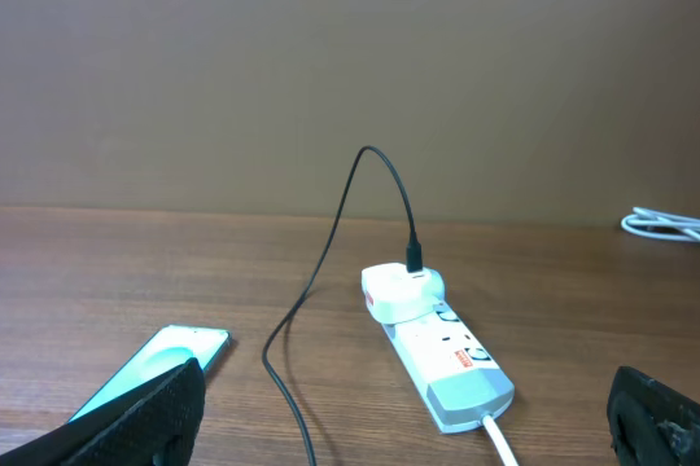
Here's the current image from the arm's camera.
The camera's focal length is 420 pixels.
The gap between the jaw tips and the strip near 449,361 is about 10 inches.
